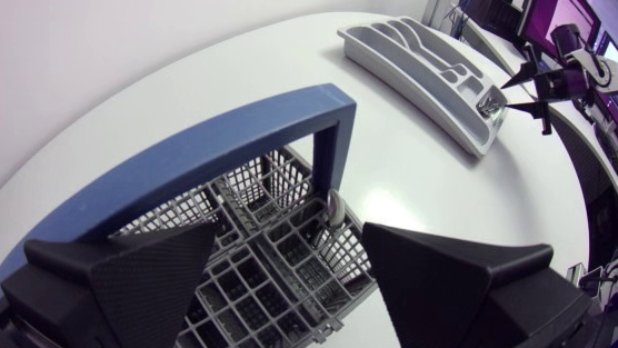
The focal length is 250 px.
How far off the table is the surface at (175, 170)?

21.7 centimetres

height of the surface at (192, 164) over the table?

21.7 centimetres

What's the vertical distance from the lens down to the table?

27.2 centimetres

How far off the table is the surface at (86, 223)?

21.8 centimetres

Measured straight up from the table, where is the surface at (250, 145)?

21.4 centimetres

